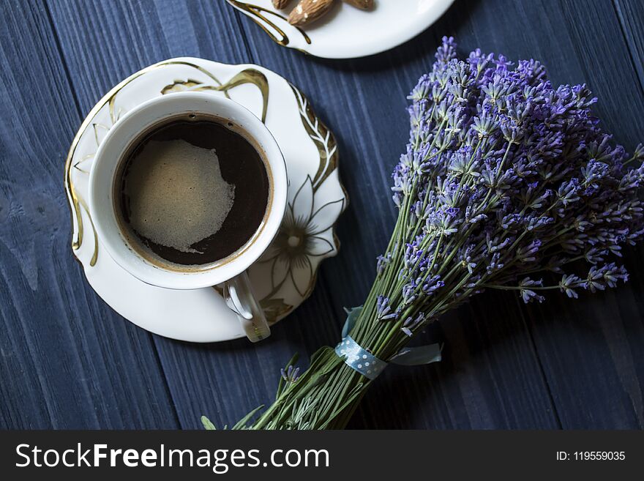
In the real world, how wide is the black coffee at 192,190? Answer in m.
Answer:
0.069 metres
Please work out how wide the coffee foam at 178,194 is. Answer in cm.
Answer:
4.6 centimetres wide.
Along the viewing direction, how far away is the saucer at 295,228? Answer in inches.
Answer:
The camera is 17.2 inches from the saucer at 295,228.
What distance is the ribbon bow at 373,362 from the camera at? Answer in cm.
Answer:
Somewhere near 42.3 centimetres.
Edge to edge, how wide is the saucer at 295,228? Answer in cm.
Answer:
Roughly 13.7 centimetres.
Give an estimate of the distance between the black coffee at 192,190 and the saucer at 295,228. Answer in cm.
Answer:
5.2 centimetres
